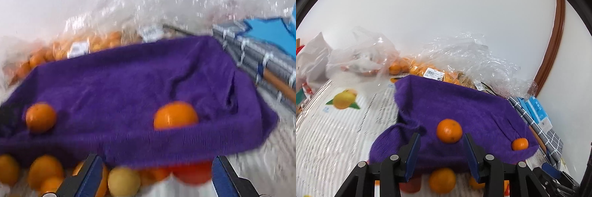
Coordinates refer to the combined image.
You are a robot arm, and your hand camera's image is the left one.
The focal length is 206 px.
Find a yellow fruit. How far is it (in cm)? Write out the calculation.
Location: (124, 181)
Endpoints: (107, 183), (141, 183)
Apparent size = 141 - 107 = 34 px
Real size ≈ 2.7 cm
Depth = focal length * real size / apparent size = 206 * 2.7 / 34 = 16.4 cm
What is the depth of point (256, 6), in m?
0.388
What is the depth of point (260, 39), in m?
0.258
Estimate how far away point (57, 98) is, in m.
0.298
